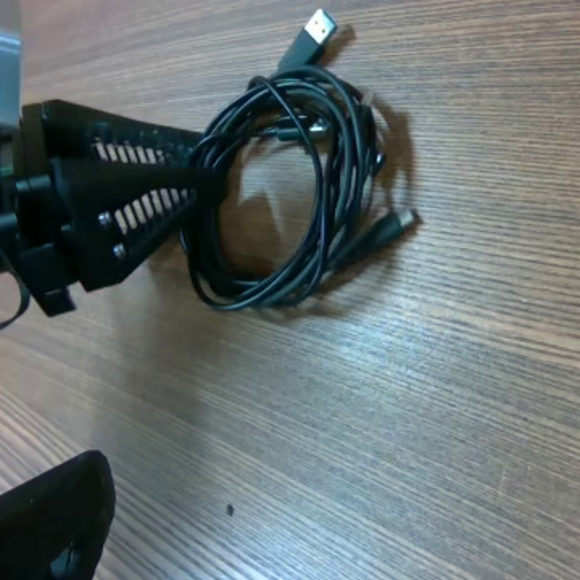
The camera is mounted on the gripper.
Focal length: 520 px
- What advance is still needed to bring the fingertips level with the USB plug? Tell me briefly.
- 0.224 meters forward.
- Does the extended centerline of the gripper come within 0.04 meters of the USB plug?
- No
